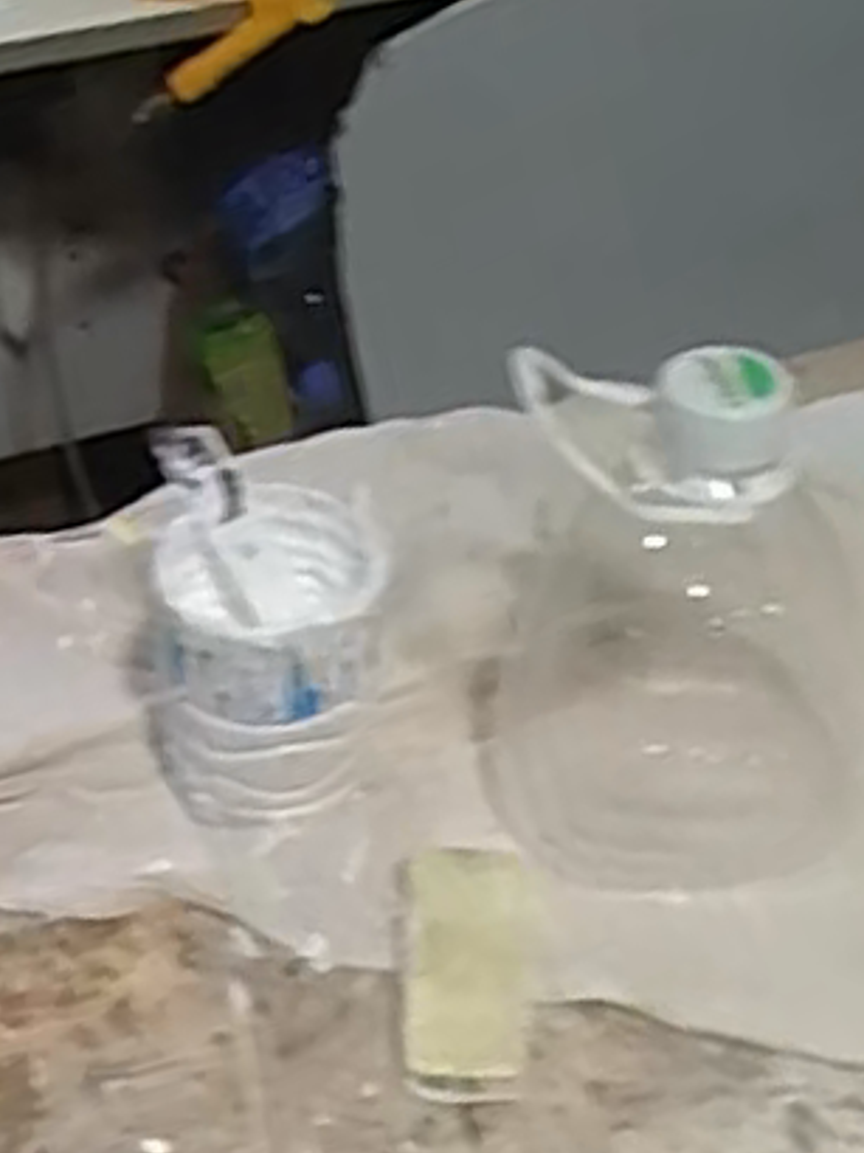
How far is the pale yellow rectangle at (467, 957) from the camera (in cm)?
45.5
